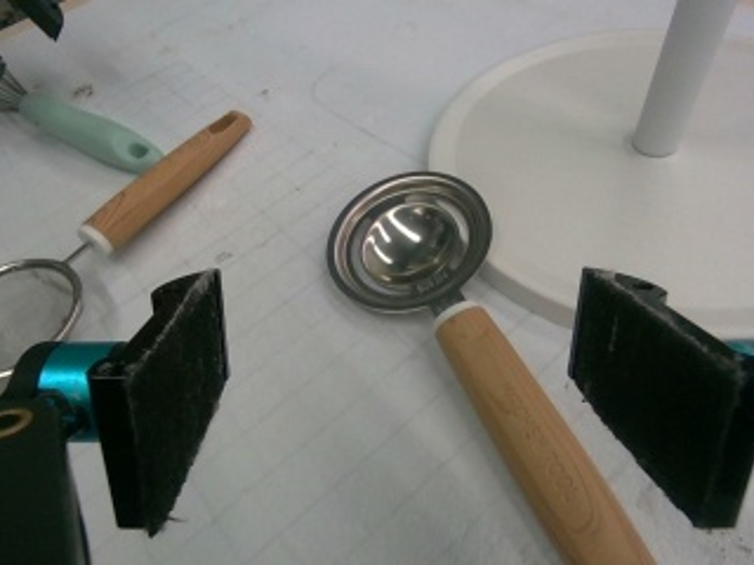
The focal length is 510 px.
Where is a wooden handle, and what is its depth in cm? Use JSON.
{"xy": [524, 424], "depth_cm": 16.1}
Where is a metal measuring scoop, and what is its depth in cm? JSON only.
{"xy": [413, 241], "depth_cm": 22.5}
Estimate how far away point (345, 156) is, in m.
0.287
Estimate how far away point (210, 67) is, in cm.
38.1
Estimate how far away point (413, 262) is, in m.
0.218
